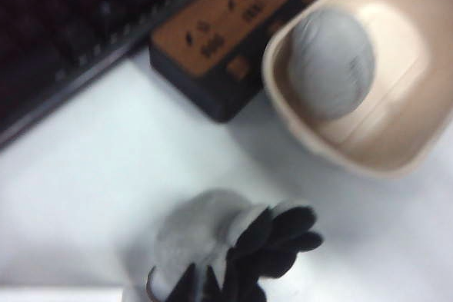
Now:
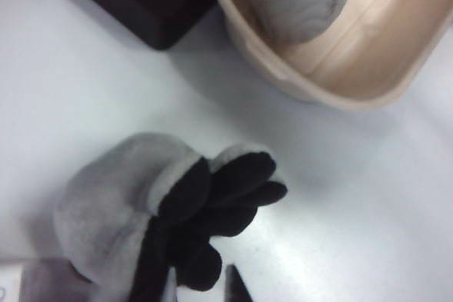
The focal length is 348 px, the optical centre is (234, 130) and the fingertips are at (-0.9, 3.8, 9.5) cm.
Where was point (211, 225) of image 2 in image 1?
[261, 264]
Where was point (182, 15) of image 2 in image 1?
[240, 99]
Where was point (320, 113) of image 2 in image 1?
[350, 179]
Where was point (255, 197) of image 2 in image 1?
[298, 244]
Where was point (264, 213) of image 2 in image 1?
[302, 260]
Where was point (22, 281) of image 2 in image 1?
[122, 299]
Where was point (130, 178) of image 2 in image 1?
[212, 220]
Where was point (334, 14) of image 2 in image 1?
[360, 98]
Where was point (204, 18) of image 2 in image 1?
[255, 98]
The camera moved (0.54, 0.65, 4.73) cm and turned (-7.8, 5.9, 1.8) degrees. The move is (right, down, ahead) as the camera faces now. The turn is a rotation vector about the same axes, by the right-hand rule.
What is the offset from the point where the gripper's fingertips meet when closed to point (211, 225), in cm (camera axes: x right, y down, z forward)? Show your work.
In image 1: (261, 264)
Lens distortion: small
With the camera's turn undone = (261, 264) rotated by (7.8, -5.9, -1.8) degrees = (228, 211)
Parallax in x = 228 − 211 = 17 px
Pixels from centre = 228 − 234 = -6 px
Depth = (focal length × move right − pixels from centre × move ahead) / parallax = (348 × 0.54 − (-6) × 4.73) / 17 = (187.92 − (-28.38)) / 17 = 216.3 / 17 = 12.7 cm
Right of the camera = (x − centre x) × depth / focal length = (211 − 234) × 12.7 / 348 = -0.8 cm
Down from the camera = (y − centre y) × depth / focal length = (225 − 130) × 12.7 / 348 = 3.5 cm
From the fingertips = (right, down, depth) − fingertips = (-0.8, 3.5, 12.7) − (-0.9, 3.8, 9.5) = (0.1, -0.3, 3.2) cm
If I closed now, would that point be between the fingertips? no
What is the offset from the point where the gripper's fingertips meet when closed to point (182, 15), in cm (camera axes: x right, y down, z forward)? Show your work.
In image 1: (240, 99)
Lens distortion: small
With the camera's turn undone = (240, 99) rotated by (7.8, -5.9, -1.8) degrees = (202, 51)
Parallax in y = 51 − 15 = 36 px
Pixels from centre = 51 − 130 = -79 px
Depth = (focal length × move down − pixels from centre × move ahead) / parallax = (348 × 0.65 − (-79) × 4.73) / 36 = (226.2 − (-373.67)) / 36 = 599.87 / 36 = 16.7 cm
Right of the camera = (x − centre x) × depth / focal length = (182 − 234) × 16.7 / 348 = -2.5 cm
Down from the camera = (y − centre y) × depth / focal length = (15 − 130) × 16.7 / 348 = -5.5 cm
From the fingertips = (right, down, depth) − fingertips = (-2.5, -5.5, 16.7) − (-0.9, 3.8, 9.5) = (-1.6, -9.3, 7.2) cm
If I closed now, would that point be between the fingertips? no
